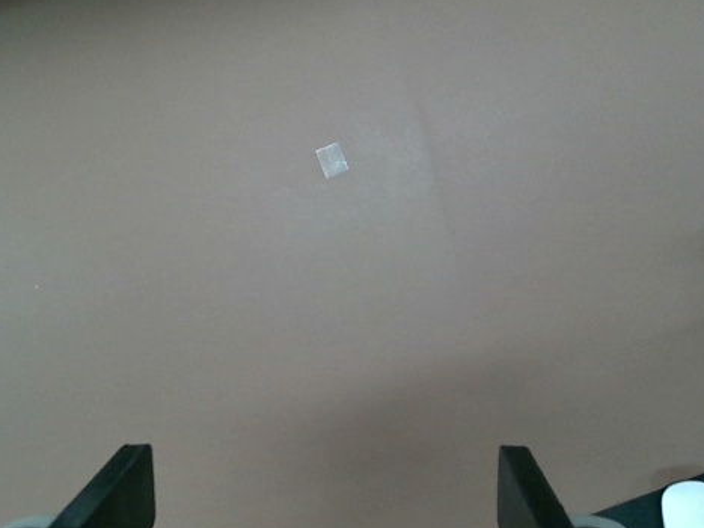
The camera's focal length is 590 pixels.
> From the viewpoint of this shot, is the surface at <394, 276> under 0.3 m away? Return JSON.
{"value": false}
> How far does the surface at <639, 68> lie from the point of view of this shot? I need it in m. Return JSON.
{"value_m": 0.542}
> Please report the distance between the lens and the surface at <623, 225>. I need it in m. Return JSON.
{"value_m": 0.548}
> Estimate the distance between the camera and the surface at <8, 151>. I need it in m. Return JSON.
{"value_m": 0.599}
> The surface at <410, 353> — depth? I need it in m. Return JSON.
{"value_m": 0.569}
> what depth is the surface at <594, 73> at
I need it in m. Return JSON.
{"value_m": 0.546}
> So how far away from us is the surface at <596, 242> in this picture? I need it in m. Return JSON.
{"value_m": 0.551}
